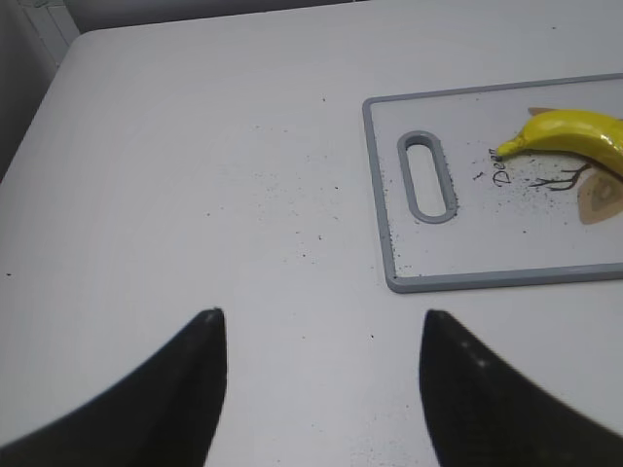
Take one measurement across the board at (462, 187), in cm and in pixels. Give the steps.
Physical size ≈ 17.8 cm
Edge pixels: (374, 194), (585, 178)
Apparent size = √((585 - 374)² + (194 - 178)²) = 212 px
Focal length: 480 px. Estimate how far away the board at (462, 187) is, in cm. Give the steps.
Distance from the camera = focal length · physical size / apparent size = 480 · 17.8 / 212 = 40.3 cm
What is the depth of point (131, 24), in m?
0.675
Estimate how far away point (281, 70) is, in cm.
55.2
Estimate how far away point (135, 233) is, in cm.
42.3
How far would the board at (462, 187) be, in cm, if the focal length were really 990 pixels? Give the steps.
Distance from the camera = focal length · physical size / apparent size = 990 · 17.8 / 212 = 83.1 cm
